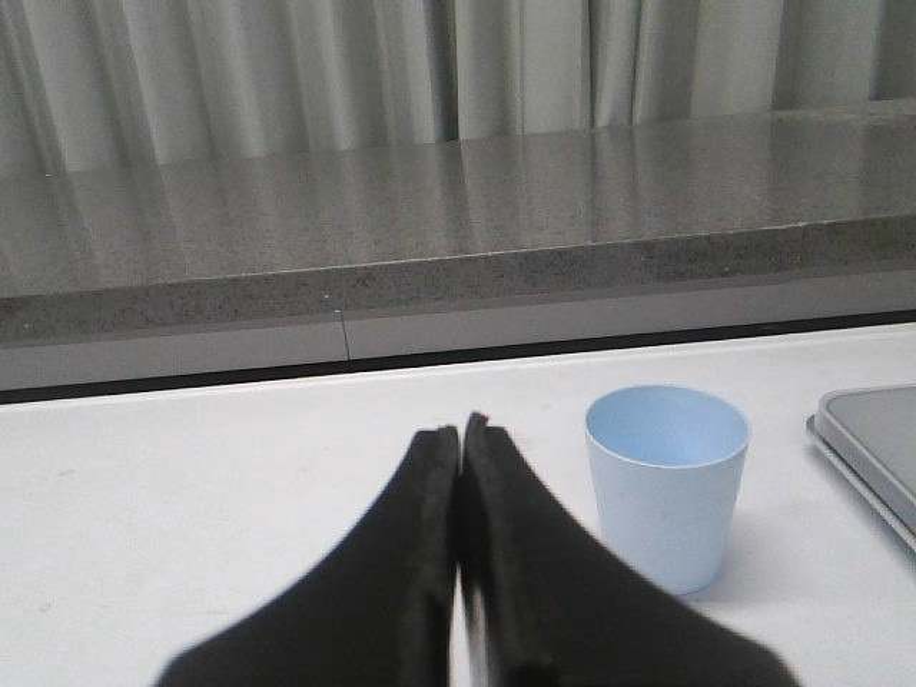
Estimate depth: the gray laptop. 38.7 centimetres
